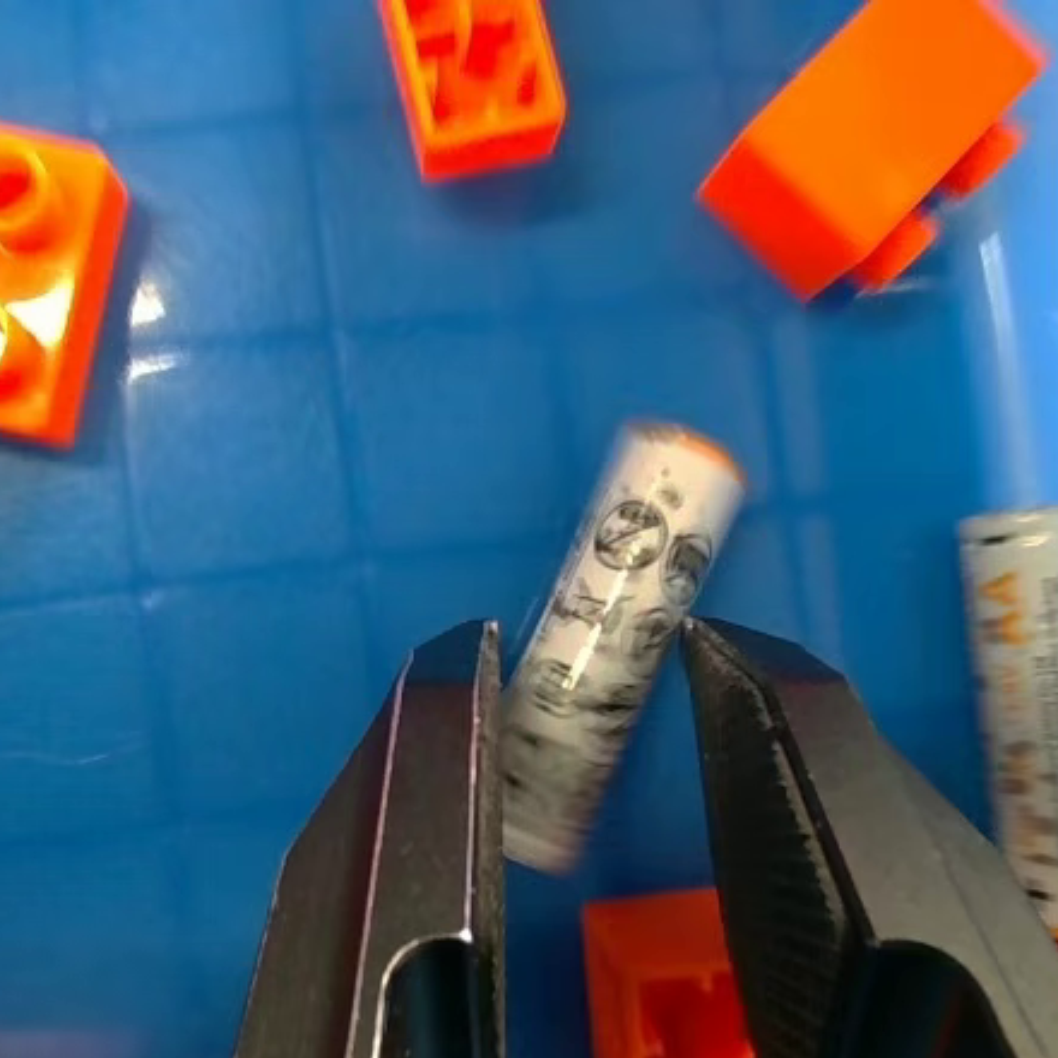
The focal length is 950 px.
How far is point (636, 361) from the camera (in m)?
0.12
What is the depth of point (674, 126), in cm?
11.7
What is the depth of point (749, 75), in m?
0.12
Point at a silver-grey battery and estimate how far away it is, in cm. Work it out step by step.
Pixel: (616, 626)
Edge pixels: (542, 619), (656, 670)
Size in the image = sqrt((656 - 542)**2 + (670 - 619)**2) = 125 px
True size ~ 1.4 cm
Depth = focal length * true size / size in the image = 950 * 1.4 / 125 = 10.6 cm
